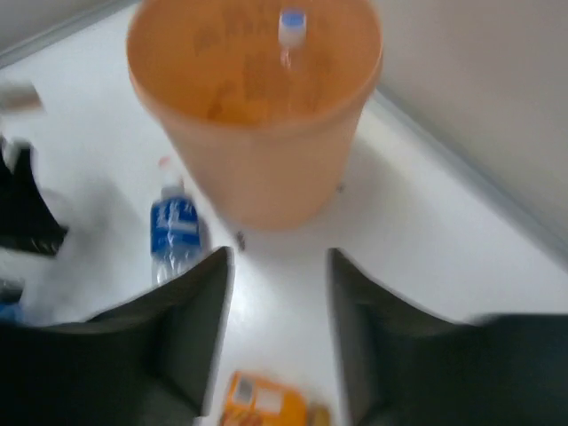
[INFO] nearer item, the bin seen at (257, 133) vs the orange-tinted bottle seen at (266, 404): the bin
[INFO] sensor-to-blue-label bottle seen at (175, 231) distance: 42.7cm
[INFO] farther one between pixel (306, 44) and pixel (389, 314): pixel (306, 44)
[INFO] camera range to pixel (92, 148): 55.1cm
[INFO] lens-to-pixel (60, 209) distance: 50.6cm
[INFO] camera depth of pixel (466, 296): 45.3cm
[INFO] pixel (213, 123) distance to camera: 51.3cm
